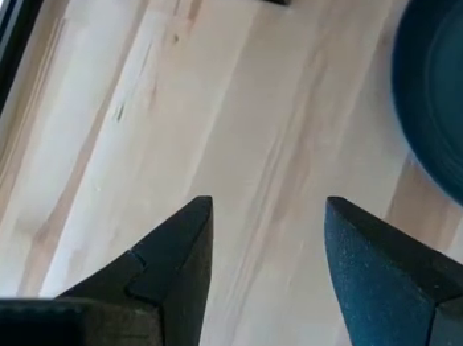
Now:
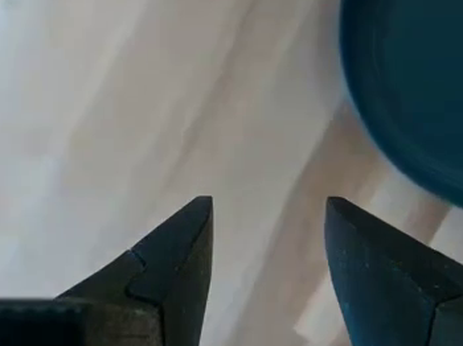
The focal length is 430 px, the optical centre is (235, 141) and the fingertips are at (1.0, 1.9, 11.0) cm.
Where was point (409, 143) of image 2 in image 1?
out of view
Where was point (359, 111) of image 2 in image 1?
[420, 161]
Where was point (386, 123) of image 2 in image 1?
[452, 171]
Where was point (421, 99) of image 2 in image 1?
out of view
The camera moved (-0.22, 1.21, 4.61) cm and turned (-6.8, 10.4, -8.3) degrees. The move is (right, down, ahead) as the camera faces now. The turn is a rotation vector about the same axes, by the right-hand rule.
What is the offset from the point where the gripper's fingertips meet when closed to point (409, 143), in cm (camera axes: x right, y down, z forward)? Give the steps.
Same point in image 1: out of view, so can't triangulate
Depth ~ 24.2 cm
Right of the camera = (x - centre x) * depth / focal length = (409 - 235) * 24.2 / 430 = 9.8 cm
Down from the camera = (y - centre y) * depth / focal length = (143 - 141) * 24.2 / 430 = 0.1 cm
Offset = (right, down, depth) - fingertips = (9.8, 0.1, 24.2) - (1.0, 1.9, 11.0) = (8.8, -1.8, 13.2) cm
Between the fingers? no
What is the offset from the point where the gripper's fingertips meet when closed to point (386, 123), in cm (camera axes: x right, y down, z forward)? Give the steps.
Same point in image 1: (452, 171)
Lens distortion: small
With the camera's turn undone = (452, 171) rotated by (6.8, -10.4, 8.3) degrees = (358, 143)
Disparity in x = 358 - 386 = -28 px
Pixels from centre = 358 - 235 = 123 px
Depth = (focal length * move right - pixels from centre * move ahead) / disparity = (430 * (-0.22) - 123 * 4.61) / (-28) = (-94.6 - 567.03) / (-28) = -661.63 / (-28) = 23.6 cm
Right of the camera = (x - centre x) * depth / focal length = (386 - 235) * 23.6 / 430 = 8.3 cm
Down from the camera = (y - centre y) * depth / focal length = (123 - 141) * 23.6 / 430 = -1.0 cm
Offset = (right, down, depth) - fingertips = (8.3, -1.0, 23.6) - (1.0, 1.9, 11.0) = (7.3, -2.9, 12.6) cm
Between the fingers? no
